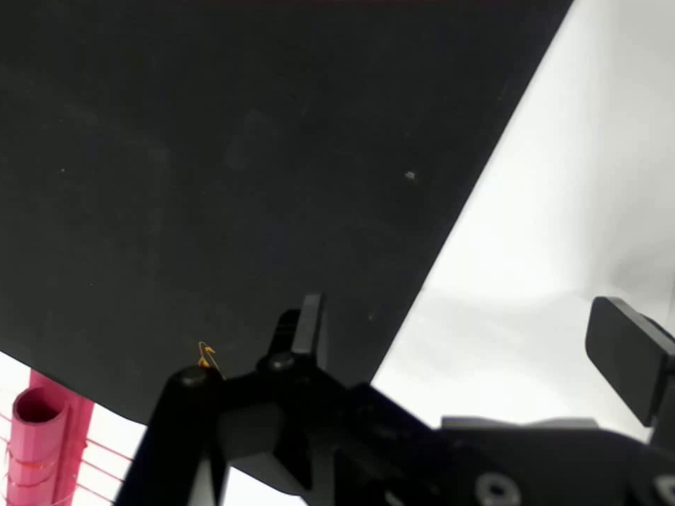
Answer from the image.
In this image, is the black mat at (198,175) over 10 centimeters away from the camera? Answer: yes
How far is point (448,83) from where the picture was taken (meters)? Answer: 0.142
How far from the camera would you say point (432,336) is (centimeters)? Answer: 18.7
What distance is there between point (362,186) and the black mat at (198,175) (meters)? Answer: 0.065
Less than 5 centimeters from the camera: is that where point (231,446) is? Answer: no
